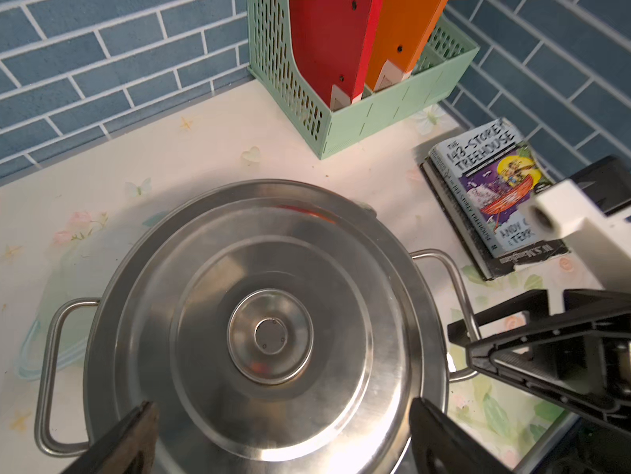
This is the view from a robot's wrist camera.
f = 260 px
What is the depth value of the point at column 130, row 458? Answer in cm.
6.7 centimetres
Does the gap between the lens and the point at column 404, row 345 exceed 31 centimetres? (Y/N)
N
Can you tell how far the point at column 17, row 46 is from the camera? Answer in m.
0.307 metres
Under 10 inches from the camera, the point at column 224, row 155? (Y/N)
N
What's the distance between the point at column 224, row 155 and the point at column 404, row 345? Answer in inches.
15.6 inches
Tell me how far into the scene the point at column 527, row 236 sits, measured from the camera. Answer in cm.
43.1 centimetres
